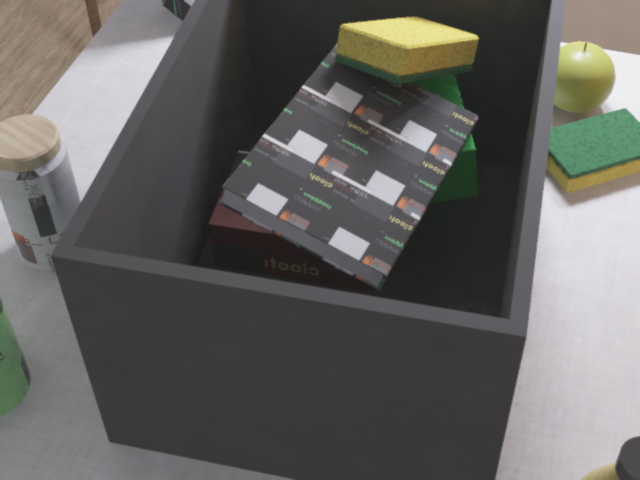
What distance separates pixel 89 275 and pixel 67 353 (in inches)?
9.38

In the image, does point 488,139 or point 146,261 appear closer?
point 146,261

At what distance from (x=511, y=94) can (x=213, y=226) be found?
308 millimetres

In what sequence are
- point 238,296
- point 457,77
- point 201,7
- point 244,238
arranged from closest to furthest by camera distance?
point 238,296 → point 201,7 → point 244,238 → point 457,77

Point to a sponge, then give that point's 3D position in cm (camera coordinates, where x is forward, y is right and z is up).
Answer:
(594, 150), at (98.4, 27.1, 8.8)

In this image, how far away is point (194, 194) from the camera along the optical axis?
87.6cm

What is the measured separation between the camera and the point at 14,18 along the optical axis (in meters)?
2.829

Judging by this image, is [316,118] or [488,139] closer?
[316,118]

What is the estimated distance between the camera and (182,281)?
0.621 metres

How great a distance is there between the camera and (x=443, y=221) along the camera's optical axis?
951 millimetres

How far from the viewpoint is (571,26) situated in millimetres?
1324

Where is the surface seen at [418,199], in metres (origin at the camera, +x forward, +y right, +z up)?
(0.744, 0.073, 0.030)

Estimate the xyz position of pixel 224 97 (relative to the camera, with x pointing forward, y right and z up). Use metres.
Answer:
(0.920, -0.088, 0.131)

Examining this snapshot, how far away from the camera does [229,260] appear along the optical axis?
906 millimetres

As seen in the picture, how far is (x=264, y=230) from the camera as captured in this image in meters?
0.866

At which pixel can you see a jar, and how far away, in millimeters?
(36, 186), 836 millimeters

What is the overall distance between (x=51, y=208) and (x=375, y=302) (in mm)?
374

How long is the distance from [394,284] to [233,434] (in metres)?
0.230

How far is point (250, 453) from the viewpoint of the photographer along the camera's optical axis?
0.755m
